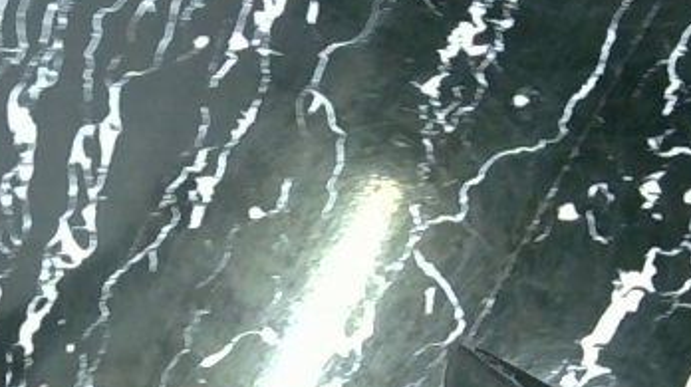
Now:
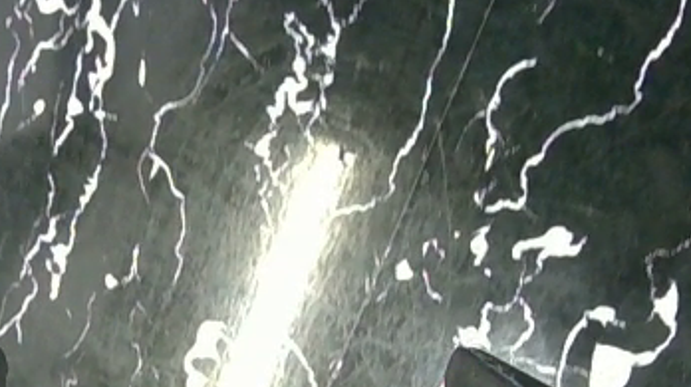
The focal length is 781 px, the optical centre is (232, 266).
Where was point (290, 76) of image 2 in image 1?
[466, 20]
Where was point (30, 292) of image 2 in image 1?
[169, 222]
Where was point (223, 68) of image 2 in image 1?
[398, 10]
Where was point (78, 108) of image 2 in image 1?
[242, 44]
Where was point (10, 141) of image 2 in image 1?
[167, 74]
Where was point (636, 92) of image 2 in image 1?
out of view
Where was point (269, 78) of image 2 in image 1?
[444, 21]
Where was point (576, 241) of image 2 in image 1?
out of view
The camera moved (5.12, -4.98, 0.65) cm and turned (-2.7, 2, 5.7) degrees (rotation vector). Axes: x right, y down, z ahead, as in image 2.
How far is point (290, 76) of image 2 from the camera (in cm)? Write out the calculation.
Same point in image 1: (466, 20)
Lens distortion: small
Without the rotation = (466, 20) rotated by (2.7, -2, -5.7) degrees = (413, -40)
Disparity in x = 413 − 290 = 123 px
Pixels from centre = 413 − 232 = 181 px
Depth = (focal length × move right − pixels from centre × move ahead) / disparity = (781 × 5.12 − 181 × 0.65) / 123 = (3998.72 − 117.65) / 123 = 3881.07 / 123 = 31.6 cm
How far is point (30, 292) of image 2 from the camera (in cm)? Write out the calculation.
Same point in image 1: (169, 222)
Lens distortion: small
Without the rotation = (169, 222) rotated by (2.7, -2, -5.7) degrees = (135, 193)
Disparity in x = 135 − 30 = 105 px
Pixels from centre = 135 − 232 = -97 px
Depth = (focal length × move right − pixels from centre × move ahead) / disparity = (781 × 5.12 − (-97) × 0.65) / 105 = (3998.72 − (-63.05)) / 105 = 4061.77 / 105 = 38.7 cm
